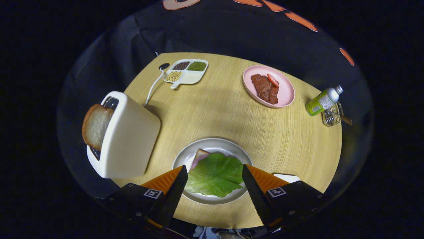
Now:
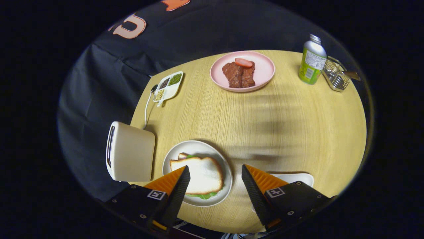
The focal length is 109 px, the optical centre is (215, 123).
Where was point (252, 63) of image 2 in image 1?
[277, 83]
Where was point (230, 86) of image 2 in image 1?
[260, 97]
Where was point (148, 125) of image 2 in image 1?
[150, 106]
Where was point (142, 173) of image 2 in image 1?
[137, 167]
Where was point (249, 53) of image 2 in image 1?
[276, 73]
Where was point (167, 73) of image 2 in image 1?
[183, 55]
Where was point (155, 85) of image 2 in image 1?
[166, 63]
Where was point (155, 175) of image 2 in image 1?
[151, 169]
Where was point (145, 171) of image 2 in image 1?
[141, 164]
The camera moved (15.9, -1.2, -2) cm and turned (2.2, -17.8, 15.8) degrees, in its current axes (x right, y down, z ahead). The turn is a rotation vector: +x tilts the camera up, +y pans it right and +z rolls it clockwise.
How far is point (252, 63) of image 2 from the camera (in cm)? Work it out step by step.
In image 1: (277, 83)
Lens distortion: too large to triangulate
Depth ≈ 28.4 cm
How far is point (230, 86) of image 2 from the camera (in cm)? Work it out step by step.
In image 1: (260, 97)
Lens distortion: too large to triangulate
Depth ≈ 28.5 cm
